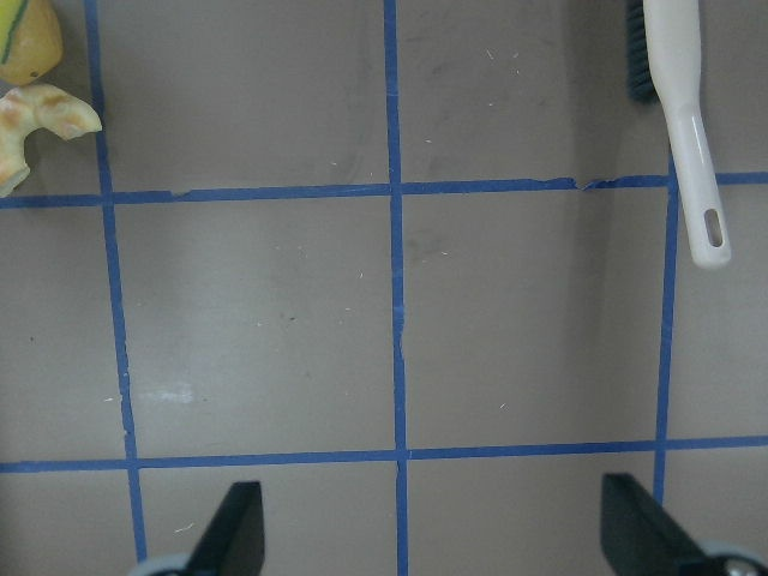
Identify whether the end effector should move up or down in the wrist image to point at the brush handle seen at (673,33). Up.
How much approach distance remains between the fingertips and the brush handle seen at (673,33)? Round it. 27 cm.
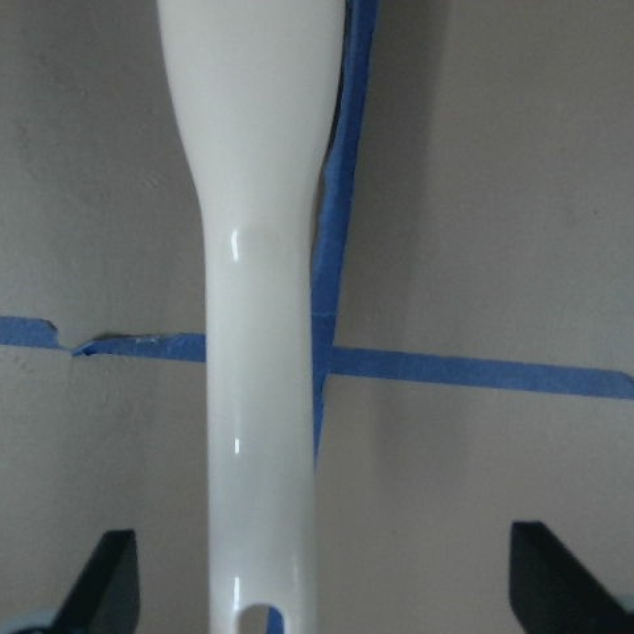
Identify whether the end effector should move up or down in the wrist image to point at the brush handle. Up.
